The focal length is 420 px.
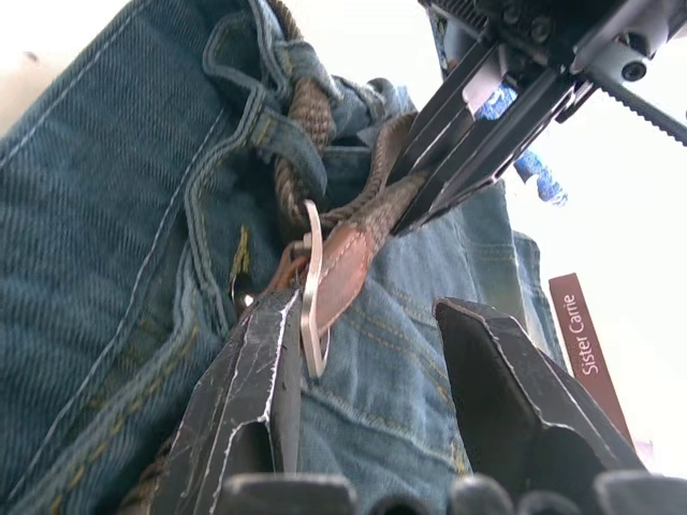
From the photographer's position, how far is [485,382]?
0.240 feet

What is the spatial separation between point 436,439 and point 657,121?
0.399 ft

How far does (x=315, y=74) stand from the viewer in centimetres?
13.5

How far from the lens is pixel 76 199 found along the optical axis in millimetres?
89

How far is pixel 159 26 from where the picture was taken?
116 millimetres

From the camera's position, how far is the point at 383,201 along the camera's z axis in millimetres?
133

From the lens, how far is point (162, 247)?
0.330ft

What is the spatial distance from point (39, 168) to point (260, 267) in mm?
56

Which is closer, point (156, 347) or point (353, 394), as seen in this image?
point (156, 347)

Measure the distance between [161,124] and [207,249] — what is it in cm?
3.6

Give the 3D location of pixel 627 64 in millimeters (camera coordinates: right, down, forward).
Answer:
(78, -54, 116)

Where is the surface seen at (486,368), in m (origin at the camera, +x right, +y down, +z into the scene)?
(0.024, 0.019, 0.073)

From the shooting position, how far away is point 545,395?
2.47 inches

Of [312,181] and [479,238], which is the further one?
[479,238]

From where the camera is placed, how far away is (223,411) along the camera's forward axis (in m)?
0.060

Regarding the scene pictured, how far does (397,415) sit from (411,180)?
7.8cm

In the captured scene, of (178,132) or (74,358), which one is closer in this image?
(74,358)

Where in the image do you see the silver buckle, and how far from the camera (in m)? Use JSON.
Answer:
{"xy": [311, 290], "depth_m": 0.096}
